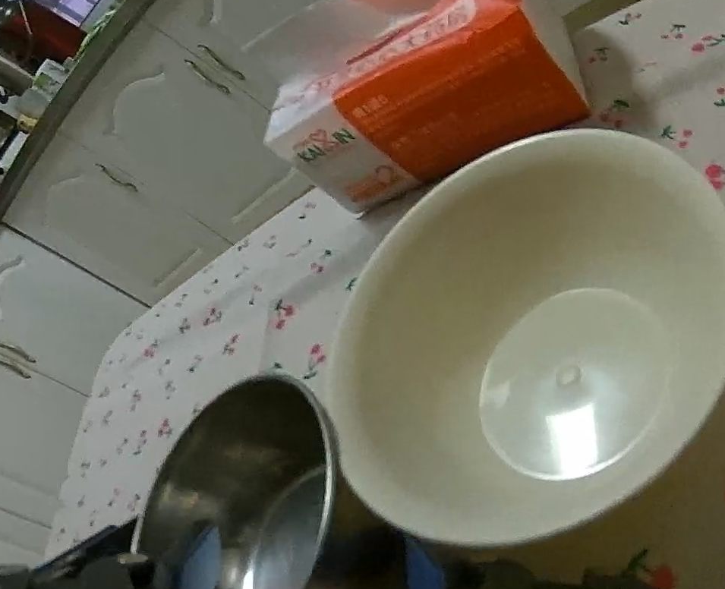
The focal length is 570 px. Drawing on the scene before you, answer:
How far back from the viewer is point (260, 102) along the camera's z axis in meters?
1.234

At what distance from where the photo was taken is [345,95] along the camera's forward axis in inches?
8.81

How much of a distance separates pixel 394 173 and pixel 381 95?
0.123ft

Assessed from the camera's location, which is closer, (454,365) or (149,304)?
(454,365)

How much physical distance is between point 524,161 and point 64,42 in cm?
163.8

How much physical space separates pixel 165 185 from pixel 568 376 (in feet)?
4.517

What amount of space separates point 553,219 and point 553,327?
32mm

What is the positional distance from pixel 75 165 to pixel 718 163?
4.748 ft

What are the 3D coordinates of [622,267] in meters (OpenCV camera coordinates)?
(0.073, -0.010, 0.150)

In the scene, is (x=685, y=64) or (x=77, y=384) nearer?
(x=685, y=64)

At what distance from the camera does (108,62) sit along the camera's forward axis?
1.118 metres

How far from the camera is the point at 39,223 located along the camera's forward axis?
142.2cm

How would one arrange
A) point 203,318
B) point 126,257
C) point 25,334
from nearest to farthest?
point 203,318
point 25,334
point 126,257

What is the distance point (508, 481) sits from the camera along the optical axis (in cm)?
14.0

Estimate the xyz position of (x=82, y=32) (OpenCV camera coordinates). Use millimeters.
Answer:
(-783, -813, 1412)

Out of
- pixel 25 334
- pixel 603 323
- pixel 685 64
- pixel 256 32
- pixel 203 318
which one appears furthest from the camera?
pixel 25 334

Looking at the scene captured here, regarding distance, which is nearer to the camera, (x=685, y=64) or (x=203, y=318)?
(x=685, y=64)

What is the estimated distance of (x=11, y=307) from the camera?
130.2cm

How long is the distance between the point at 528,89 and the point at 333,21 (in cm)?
9.6

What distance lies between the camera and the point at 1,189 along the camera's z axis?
1.318m

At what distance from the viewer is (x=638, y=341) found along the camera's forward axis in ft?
0.469

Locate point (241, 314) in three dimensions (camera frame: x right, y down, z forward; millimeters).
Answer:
(-65, 10, 306)

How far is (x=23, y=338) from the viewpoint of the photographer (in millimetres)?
1295
